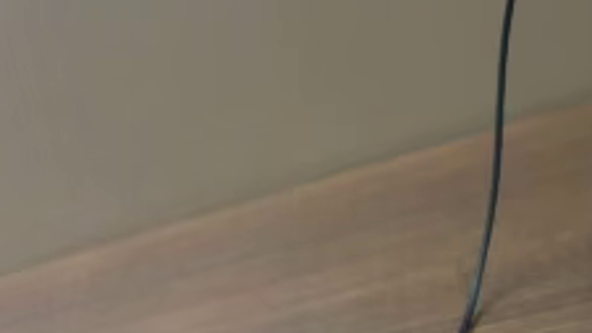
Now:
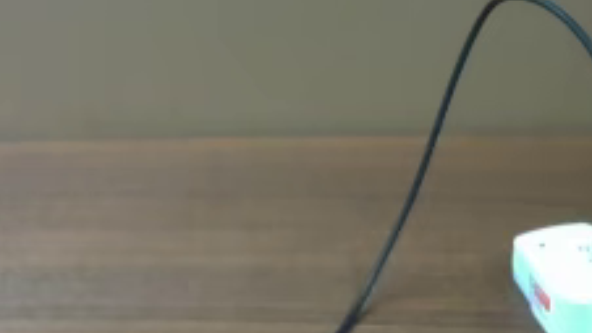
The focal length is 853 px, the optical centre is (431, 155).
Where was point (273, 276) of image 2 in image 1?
[385, 301]
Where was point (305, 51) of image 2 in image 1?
[364, 77]
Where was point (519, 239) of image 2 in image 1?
out of view
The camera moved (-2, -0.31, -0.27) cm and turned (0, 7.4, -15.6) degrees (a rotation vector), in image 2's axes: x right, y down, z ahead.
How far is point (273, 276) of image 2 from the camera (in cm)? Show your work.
Same point in image 1: (385, 301)
Lens distortion: small
With the camera's turn undone = (385, 301) rotated by (0, -7.4, 15.6) degrees = (236, 271)
Disparity in x = 236 − 273 = -37 px
Pixels from centre = 236 − 431 = -195 px
Depth = (focal length × move right − pixels from centre × move ahead) / disparity = (853 × (-2) − (-195) × (-0.27)) / (-37) = (-1706 − 52.65) / (-37) = -1758.65 / (-37) = 47.5 cm
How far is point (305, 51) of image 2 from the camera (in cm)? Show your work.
Same point in image 1: (364, 77)
Lens distortion: small
With the camera's turn undone = (364, 77) rotated by (0, -7.4, 15.6) degrees = (277, 45)
Disparity in x = 277 − 305 = -28 px
Pixels from centre = 277 − 431 = -154 px
Depth = (focal length × move right − pixels from centre × move ahead) / disparity = (853 × (-2) − (-154) × (-0.27)) / (-28) = (-1706 − 41.58) / (-28) = -1747.58 / (-28) = 62.4 cm
